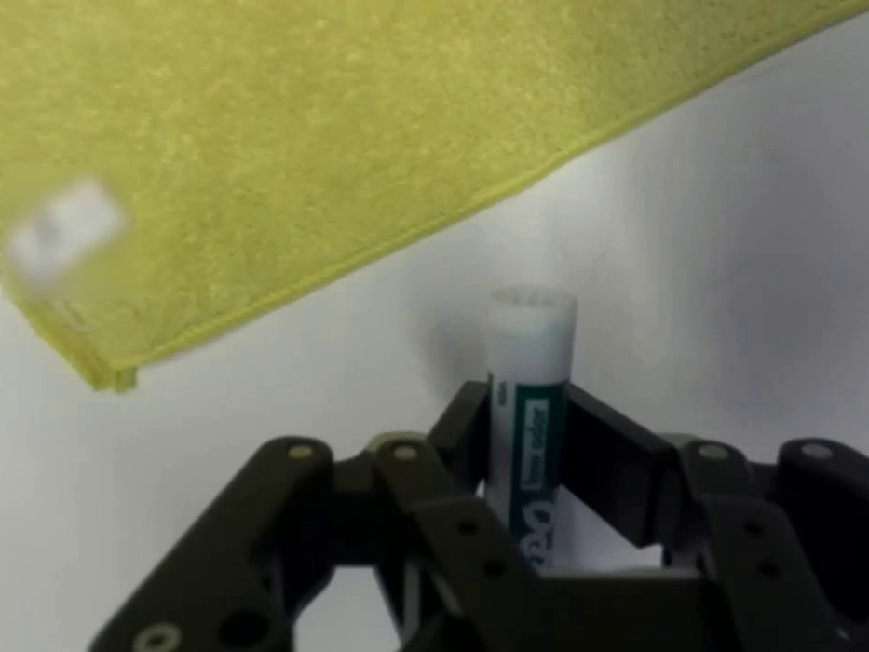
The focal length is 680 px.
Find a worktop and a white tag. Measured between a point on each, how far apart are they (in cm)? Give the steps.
Worktop: pixel (726, 292), depth: about 21.4 cm
White tag: pixel (64, 233), depth: about 19.9 cm
Gap in the image plane: about 20.1 cm
Depth gap = 21.4 - 19.9 = 1.5 cm
Distance = sqrt(gap in the image plane^2 + depth gap^2) = sqrt(20.1^2 + 1.5^2) = 20.2 cm
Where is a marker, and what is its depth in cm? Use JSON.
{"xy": [529, 427], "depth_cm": 15.2}
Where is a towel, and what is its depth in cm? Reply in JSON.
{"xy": [260, 154], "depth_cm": 19.6}
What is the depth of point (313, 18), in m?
0.189
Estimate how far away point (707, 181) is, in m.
0.205
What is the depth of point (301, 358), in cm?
21.7
